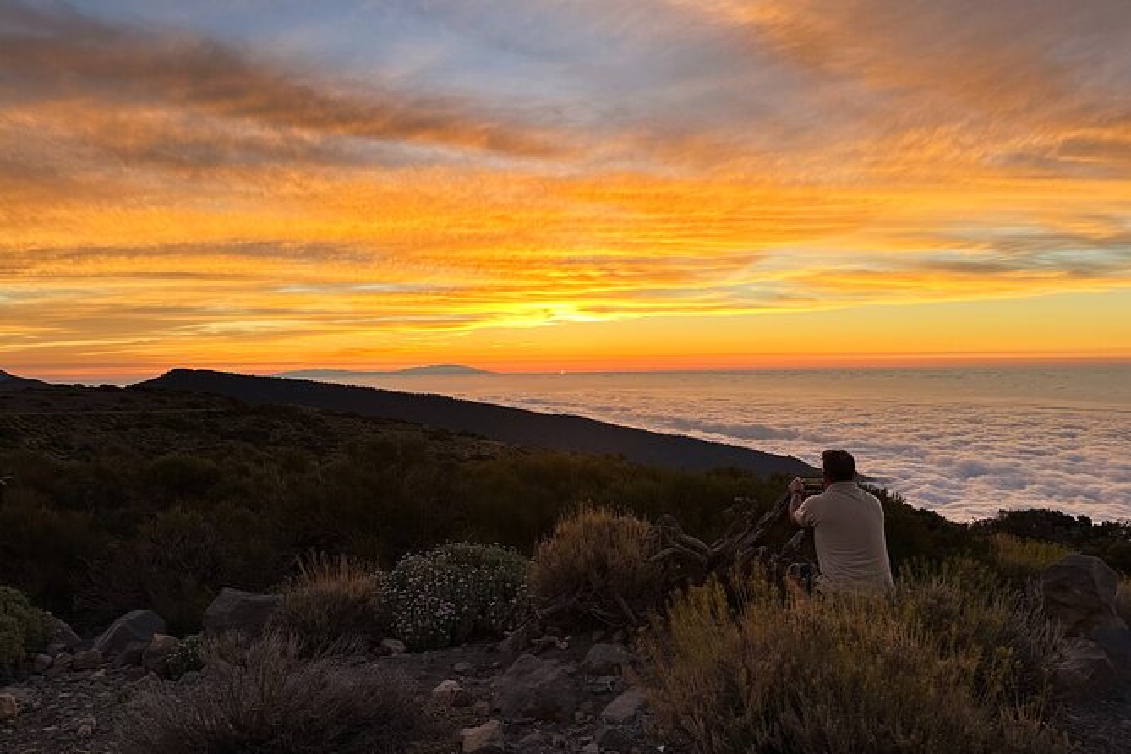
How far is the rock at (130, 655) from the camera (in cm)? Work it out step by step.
Edges: (116, 664), (148, 643)
Real span ~ 35.2 cm
Apparent span = sqrt((148 - 116)**2 + (664 - 643)**2) = 38 px
Focal length ~ 830 px
Distance from the camera = focal length * real span / apparent span = 830 * 35.2 / 38 = 768.8 cm
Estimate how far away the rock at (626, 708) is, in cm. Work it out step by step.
Edges: (604, 723), (642, 690)
Real span ~ 30.7 cm
Apparent span = sqrt((642 - 604)**2 + (723 - 690)**2) = 50 px
Distance from the camera = focal length * real span / apparent span = 830 * 30.7 / 50 = 509.6 cm
